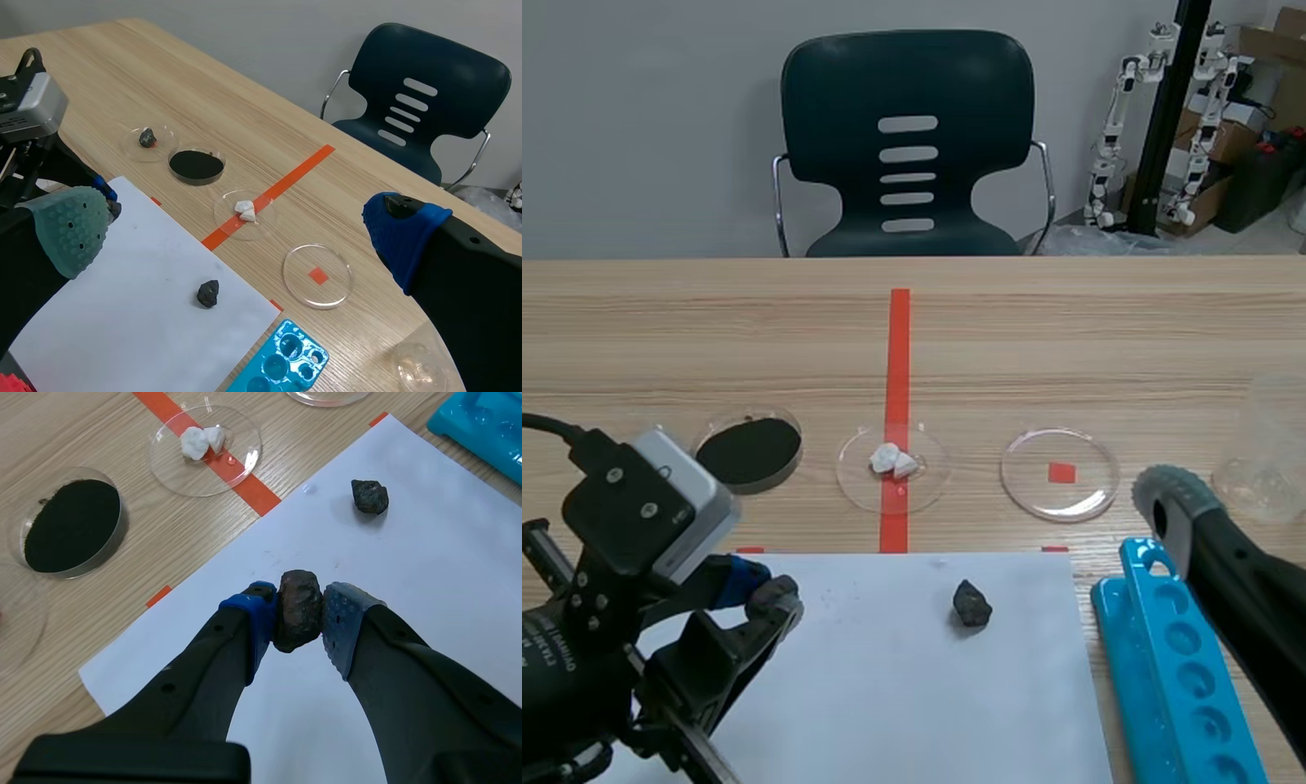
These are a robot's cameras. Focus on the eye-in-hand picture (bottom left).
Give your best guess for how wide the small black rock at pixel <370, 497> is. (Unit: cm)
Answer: About 2.5 cm.
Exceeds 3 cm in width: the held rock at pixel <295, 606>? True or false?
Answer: False.
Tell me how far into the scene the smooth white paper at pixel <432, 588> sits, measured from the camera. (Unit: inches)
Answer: About 8.2 in.
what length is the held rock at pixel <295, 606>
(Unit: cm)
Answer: About 3.1 cm.
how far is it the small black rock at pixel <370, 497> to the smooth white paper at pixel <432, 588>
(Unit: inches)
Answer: About 2.8 in.
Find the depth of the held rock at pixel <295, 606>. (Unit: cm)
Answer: About 11.7 cm.
